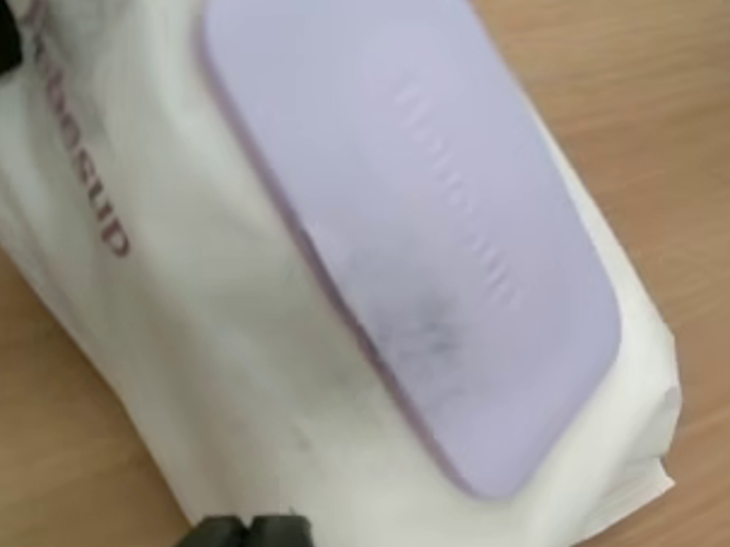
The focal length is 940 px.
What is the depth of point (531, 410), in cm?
18.5
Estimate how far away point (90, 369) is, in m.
0.23
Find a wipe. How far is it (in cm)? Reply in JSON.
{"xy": [102, 162], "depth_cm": 16.3}
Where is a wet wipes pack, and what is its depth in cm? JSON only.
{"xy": [268, 169], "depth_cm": 15.8}
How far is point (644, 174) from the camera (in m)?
0.32
